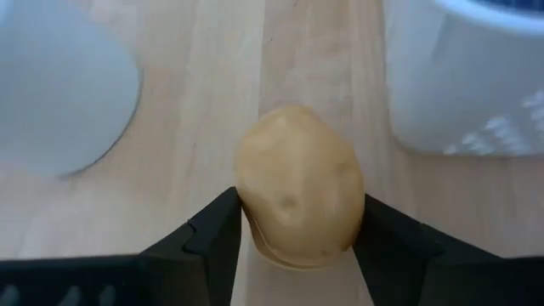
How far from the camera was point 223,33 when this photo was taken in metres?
0.165

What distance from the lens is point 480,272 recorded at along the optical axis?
0.150 ft

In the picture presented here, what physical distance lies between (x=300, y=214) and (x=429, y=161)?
0.216 ft

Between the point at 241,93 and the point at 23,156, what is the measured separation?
0.380ft

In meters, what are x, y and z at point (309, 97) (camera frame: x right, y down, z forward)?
(0.018, -0.029, 0.138)

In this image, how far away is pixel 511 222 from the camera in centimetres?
10.1

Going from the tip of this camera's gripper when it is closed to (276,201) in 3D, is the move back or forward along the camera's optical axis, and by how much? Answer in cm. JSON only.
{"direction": "back", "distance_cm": 2.1}

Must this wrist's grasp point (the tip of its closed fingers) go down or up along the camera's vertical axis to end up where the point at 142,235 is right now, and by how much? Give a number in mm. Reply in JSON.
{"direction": "down", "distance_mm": 22}

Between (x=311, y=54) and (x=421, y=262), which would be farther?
(x=311, y=54)

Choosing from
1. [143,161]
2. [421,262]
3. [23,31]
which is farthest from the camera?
[143,161]

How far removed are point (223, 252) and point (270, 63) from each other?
0.360 ft

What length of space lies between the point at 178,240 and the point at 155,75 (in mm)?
136

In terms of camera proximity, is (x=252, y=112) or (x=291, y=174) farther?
(x=252, y=112)

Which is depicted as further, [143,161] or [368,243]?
[143,161]

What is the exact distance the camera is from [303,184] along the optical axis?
0.086 meters

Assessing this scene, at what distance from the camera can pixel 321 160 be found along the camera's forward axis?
87 mm

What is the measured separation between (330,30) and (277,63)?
0.108 feet

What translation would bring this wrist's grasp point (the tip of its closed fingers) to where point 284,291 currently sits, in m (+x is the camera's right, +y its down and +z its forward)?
(-0.006, 0.038, 0.006)

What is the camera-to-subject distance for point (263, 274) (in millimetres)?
120

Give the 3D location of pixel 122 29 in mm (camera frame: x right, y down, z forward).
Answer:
(-107, -89, 192)

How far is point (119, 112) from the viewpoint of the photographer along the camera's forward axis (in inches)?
6.26

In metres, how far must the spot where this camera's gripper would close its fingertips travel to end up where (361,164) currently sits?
0.035

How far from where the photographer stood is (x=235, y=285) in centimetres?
12.2

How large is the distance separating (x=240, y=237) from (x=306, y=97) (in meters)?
0.078

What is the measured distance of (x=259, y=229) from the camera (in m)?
0.096

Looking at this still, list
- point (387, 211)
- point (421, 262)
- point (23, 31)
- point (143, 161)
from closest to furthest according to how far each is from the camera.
point (421, 262)
point (387, 211)
point (23, 31)
point (143, 161)

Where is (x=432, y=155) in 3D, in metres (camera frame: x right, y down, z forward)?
(0.066, 0.000, 0.115)
